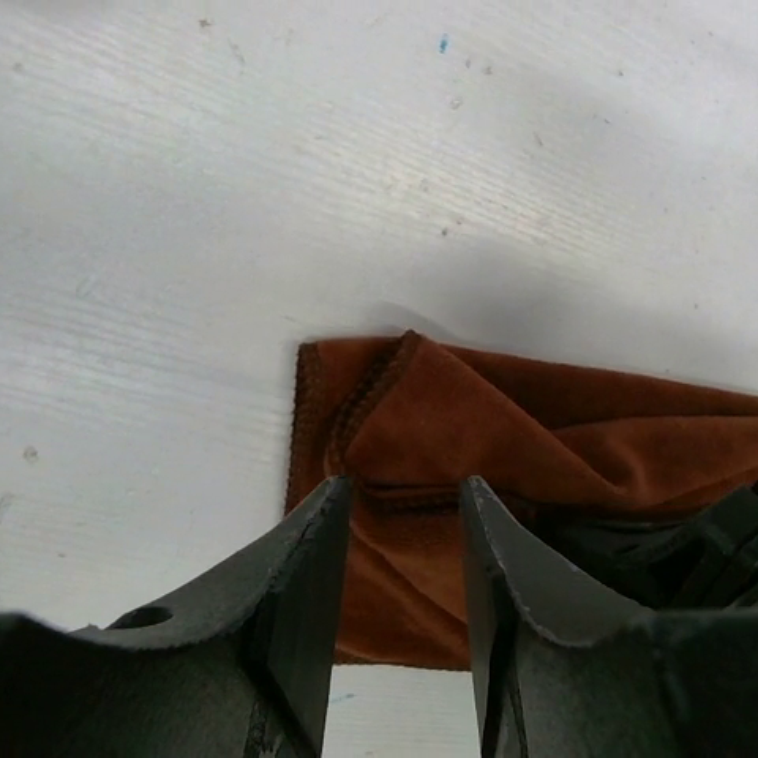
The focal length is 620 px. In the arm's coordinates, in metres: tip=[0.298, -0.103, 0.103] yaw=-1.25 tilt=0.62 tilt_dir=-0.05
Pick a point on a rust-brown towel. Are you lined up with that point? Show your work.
Rust-brown towel: at (409, 414)
Where the gripper would land if lowered straight down: (360, 397)
Error right in the image ≈ 0.017 m
Error up in the image ≈ -0.007 m
Image right, in the arm's axes = (cos(yaw), sin(yaw)) = (cos(-1.25), sin(-1.25)) = (0.315, -0.949)
Image up, in the arm's axes = (-sin(yaw), cos(yaw)) = (0.949, 0.315)
Move = error right × image right + error up × image up = 0.017 × (0.315, -0.949) + (-0.007) × (0.949, 0.315) = (-0.001, -0.018) m
New position = tip + move = (0.298, -0.103) + (-0.001, -0.018) = (0.297, -0.121) m
Length of the move = √((-0.001)² + (-0.018)²) = 0.018 m
Lined up (within 0.02 m)? 0.018 < 0.02, so yes
